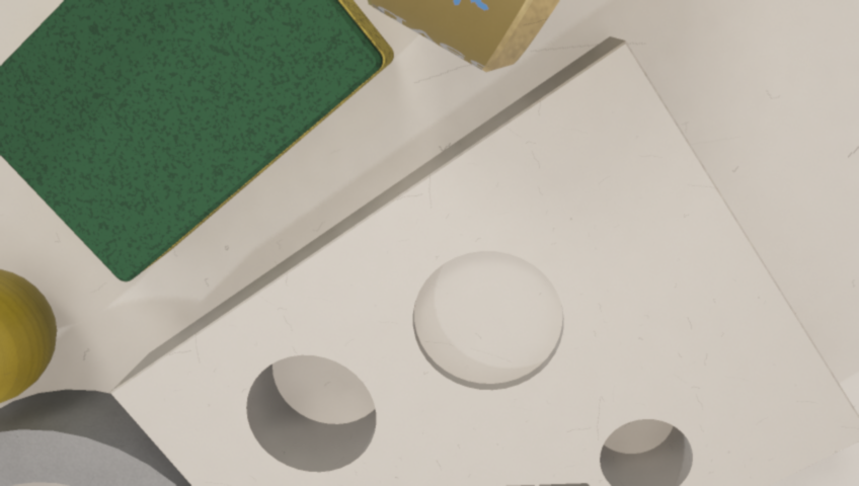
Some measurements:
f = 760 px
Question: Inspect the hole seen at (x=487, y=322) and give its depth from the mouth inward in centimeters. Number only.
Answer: 0.4

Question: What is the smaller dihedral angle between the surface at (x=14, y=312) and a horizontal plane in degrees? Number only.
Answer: 76

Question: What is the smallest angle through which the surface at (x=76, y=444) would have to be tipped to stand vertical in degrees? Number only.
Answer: 90

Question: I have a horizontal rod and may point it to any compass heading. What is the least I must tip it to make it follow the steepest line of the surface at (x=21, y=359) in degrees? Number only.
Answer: 63

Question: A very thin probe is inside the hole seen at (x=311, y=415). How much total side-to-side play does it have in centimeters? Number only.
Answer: 3.6

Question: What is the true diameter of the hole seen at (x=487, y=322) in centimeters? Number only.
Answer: 3.9

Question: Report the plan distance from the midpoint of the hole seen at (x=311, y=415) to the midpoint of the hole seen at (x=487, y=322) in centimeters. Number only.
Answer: 5.6

